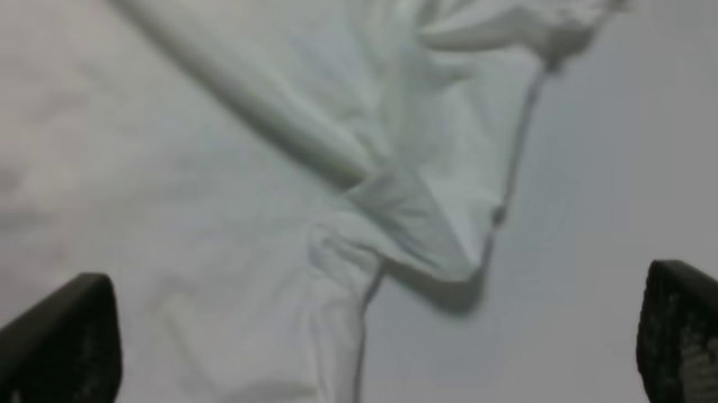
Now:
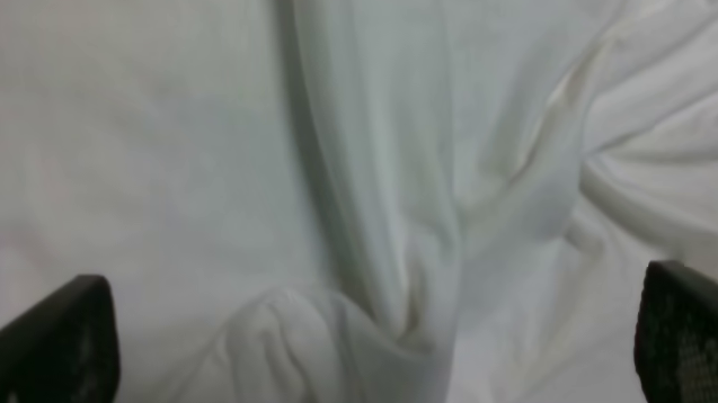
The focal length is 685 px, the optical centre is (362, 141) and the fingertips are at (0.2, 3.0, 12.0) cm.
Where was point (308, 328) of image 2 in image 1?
[346, 222]
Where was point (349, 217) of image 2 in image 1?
[314, 146]
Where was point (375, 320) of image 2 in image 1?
[364, 179]
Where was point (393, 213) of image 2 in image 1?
[330, 123]
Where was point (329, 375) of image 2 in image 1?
[380, 237]
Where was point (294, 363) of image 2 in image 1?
[358, 247]
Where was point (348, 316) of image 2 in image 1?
[356, 195]
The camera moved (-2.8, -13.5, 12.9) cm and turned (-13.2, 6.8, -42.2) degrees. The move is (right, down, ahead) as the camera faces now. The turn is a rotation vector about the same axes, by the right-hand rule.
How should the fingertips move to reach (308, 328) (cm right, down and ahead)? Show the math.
Same point in image 1: (346, 222)
Lens distortion: small
Without the rotation = (346, 222) rotated by (13.2, -6.8, 42.2) degrees = (276, 16)
Shift in y = 16 − 328 = -312 px
Pixels from centre = 16 − 141 = -125 px
Depth = (focal length × move down − pixels from centre × move ahead) / shift = (685 × (-13.5) − (-125) × 12.9) / (-312) = (-9247.5 − (-1612.5)) / (-312) = -7635 / (-312) = 24.5 cm
Right of the camera = (x − centre x) × depth / focal length = (308 − 362) × 24.5 / 685 = -1.9 cm
Down from the camera = (y − centre y) × depth / focal length = (328 − 141) × 24.5 / 685 = 6.7 cm
Offset = (right, down, depth) − fingertips = (-1.9, 6.7, 24.5) − (0.2, 3.0, 12.0) = (-2.1, 3.7, 12.5) cm
Between the fingers? no
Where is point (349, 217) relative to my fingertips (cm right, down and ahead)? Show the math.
Same point in image 1: (314, 146)
Lens distortion: small
Without the rotation = (314, 146) rotated by (13.2, -6.8, 42.2) degrees = (303, -66)
Shift in y = -66 − 217 = -283 px
Pixels from centre = -66 − 141 = -207 px
Depth = (focal length × move down − pixels from centre × move ahead) / shift = (685 × (-13.5) − (-207) × 12.9) / (-283) = (-9247.5 − (-2670.3)) / (-283) = -6577.2 / (-283) = 23.2 cm
Right of the camera = (x − centre x) × depth / focal length = (349 − 362) × 23.2 / 685 = -0.4 cm
Down from the camera = (y − centre y) × depth / focal length = (217 − 141) × 23.2 / 685 = 2.6 cm
Offset = (right, down, depth) − fingertips = (-0.4, 2.6, 23.2) − (0.2, 3.0, 12.0) = (-0.6, -0.4, 11.2) cm
Between the fingers? no
